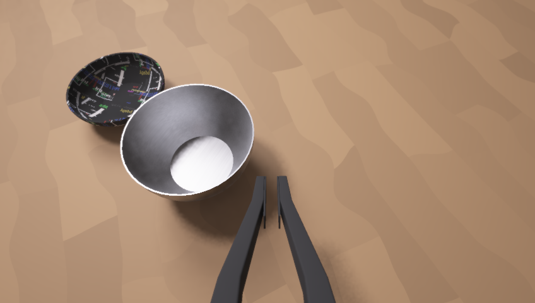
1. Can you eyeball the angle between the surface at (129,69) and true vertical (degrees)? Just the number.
52
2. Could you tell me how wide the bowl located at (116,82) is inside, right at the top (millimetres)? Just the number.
103
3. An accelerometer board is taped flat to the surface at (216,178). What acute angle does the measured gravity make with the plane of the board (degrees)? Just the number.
90
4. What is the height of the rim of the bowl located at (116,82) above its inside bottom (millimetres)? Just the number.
26
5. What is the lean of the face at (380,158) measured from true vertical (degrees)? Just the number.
90
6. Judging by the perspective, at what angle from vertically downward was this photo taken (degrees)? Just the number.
29
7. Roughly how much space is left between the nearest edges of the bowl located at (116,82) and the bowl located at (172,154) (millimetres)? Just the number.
27
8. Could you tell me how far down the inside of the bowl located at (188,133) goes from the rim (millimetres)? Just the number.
57
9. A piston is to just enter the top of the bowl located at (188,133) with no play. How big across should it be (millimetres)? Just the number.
114
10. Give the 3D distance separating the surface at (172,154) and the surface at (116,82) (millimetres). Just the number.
137
